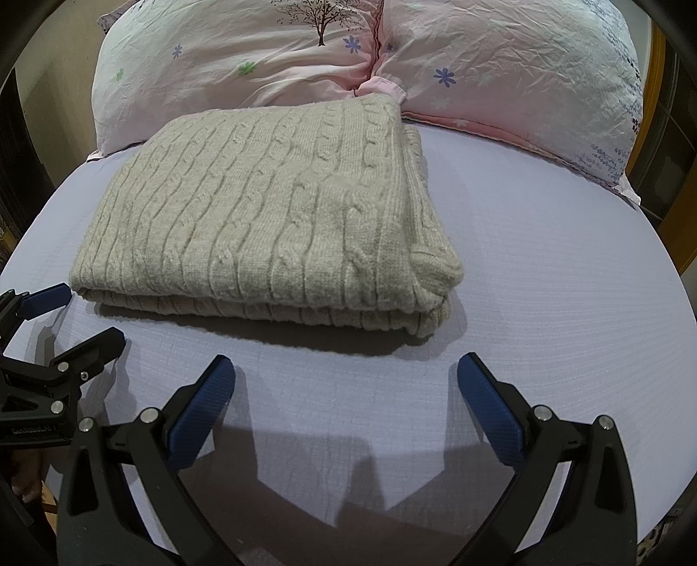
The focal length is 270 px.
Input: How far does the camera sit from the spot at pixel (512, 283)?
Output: Maybe 13.3cm.
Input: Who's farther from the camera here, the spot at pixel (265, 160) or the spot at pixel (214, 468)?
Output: The spot at pixel (265, 160) is the farther one.
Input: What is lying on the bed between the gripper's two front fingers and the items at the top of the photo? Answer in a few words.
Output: A folded cable-knit item
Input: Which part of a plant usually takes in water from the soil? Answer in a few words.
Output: The roots
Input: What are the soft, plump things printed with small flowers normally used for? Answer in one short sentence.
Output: They are used to support the head while resting or sleeping.
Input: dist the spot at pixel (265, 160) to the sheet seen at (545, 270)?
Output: Roughly 18.4cm in a straight line.
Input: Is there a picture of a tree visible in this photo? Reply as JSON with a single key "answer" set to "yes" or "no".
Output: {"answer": "yes"}
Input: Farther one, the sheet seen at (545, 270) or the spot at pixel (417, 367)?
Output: The sheet seen at (545, 270) is the farther one.
